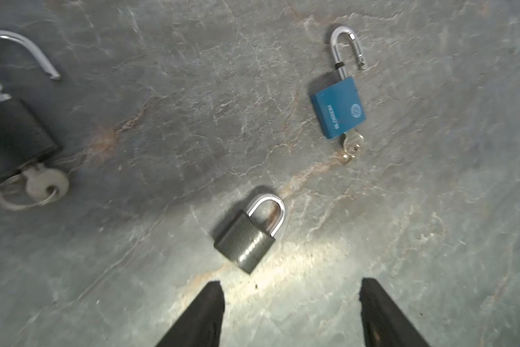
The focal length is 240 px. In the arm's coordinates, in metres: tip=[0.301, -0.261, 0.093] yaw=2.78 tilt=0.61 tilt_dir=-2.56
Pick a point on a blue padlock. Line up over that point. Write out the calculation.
Blue padlock: at (338, 106)
Going straight down, the gripper lands at: (247, 246)
Error right in the image ≈ 0.068 m
Error up in the image ≈ 0.092 m
Image right, in the arm's axes = (cos(yaw), sin(yaw)) = (cos(2.78), sin(2.78)) = (-0.935, 0.354)
Image up, in the arm's axes = (-sin(yaw), cos(yaw)) = (-0.354, -0.935)
Move = error right · image right + error up · image up = 0.068 · (-0.935, 0.354) + 0.092 · (-0.354, -0.935) = (-0.096, -0.062) m
Goal = tip + move = (0.301, -0.261) + (-0.096, -0.062) = (0.205, -0.323) m
Distance to move = √((-0.096)² + (-0.062)²) = 0.114 m
Lined up already (within 0.02 m)? 0.114 ≥ 0.02, so no
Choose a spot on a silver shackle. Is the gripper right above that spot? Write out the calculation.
Silver shackle: at (50, 69)
Going straight down, the gripper lands at: (247, 246)
Error right in the image ≈ -0.104 m
Error up in the image ≈ 0.097 m
Image right, in the arm's axes = (cos(yaw), sin(yaw)) = (cos(2.78), sin(2.78)) = (-0.935, 0.354)
Image up, in the arm's axes = (-sin(yaw), cos(yaw)) = (-0.354, -0.935)
Move = error right · image right + error up · image up = -0.104 · (-0.935, 0.354) + 0.097 · (-0.354, -0.935) = (0.063, -0.128) m
Goal = tip + move = (0.301, -0.261) + (0.063, -0.128) = (0.364, -0.389) m
Distance to move = √(0.063² + (-0.128)²) = 0.143 m
Lined up (within 0.02 m)? 0.143 ≥ 0.02, so no
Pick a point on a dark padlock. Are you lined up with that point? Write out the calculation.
Dark padlock: at (15, 133)
Going straight down, the gripper lands at: (247, 246)
Error right in the image ≈ -0.115 m
Error up in the image ≈ 0.064 m
Image right, in the arm's axes = (cos(yaw), sin(yaw)) = (cos(2.78), sin(2.78)) = (-0.935, 0.354)
Image up, in the arm's axes = (-sin(yaw), cos(yaw)) = (-0.354, -0.935)
Move = error right · image right + error up · image up = -0.115 · (-0.935, 0.354) + 0.064 · (-0.354, -0.935) = (0.085, -0.101) m
Goal = tip + move = (0.301, -0.261) + (0.085, -0.101) = (0.386, -0.362) m
Distance to move = √(0.085² + (-0.101)²) = 0.132 m
Lined up (within 0.02 m)? 0.132 ≥ 0.02, so no
